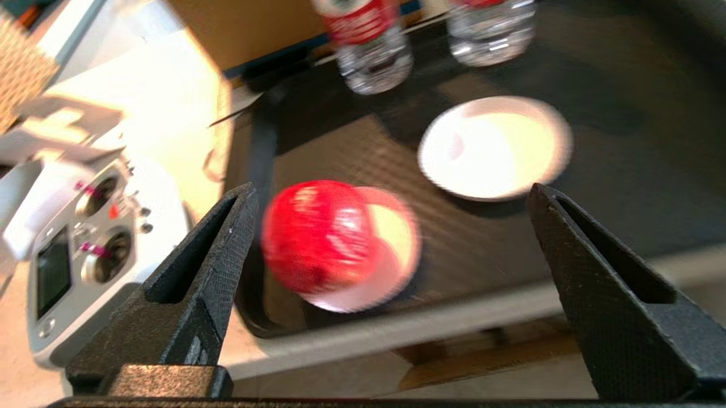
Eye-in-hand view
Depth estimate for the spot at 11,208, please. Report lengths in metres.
0.435
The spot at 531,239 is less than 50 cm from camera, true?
Yes
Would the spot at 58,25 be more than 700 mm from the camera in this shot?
Yes
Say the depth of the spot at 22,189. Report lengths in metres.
0.443
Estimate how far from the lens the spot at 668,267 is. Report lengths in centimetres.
21.8
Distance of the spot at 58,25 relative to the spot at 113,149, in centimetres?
65.8
